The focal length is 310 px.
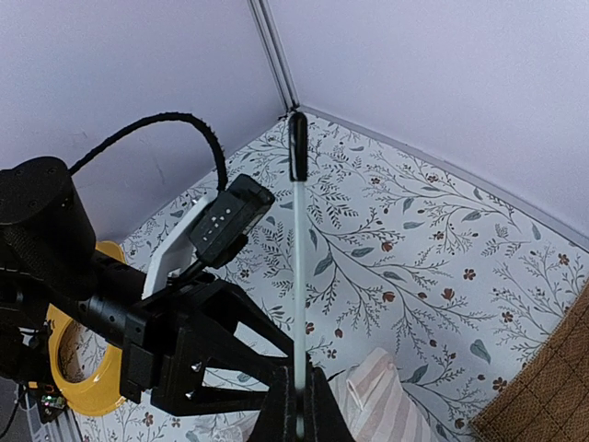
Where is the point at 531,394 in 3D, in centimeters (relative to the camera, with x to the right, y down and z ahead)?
(24.1, 17.9, 22.3)

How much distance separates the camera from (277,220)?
19.26 inches

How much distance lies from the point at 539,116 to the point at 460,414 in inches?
14.33

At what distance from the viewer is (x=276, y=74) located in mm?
686

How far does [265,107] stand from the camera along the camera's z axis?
728 millimetres

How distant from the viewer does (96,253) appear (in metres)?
0.196

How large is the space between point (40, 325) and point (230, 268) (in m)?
0.293

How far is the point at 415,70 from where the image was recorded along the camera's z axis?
1.378ft

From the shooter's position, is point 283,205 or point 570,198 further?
point 283,205

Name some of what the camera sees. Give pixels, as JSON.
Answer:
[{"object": "thin clear pole", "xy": [299, 267]}]

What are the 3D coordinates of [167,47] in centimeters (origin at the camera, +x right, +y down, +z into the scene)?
(-24.8, -33.0, 50.6)

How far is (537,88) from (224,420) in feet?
1.792

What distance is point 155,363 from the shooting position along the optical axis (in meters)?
0.140

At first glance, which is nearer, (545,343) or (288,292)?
(545,343)

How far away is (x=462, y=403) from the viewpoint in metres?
0.256

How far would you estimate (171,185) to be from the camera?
66.6cm

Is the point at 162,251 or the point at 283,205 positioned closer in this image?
the point at 162,251

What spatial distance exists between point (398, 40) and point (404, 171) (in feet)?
0.690
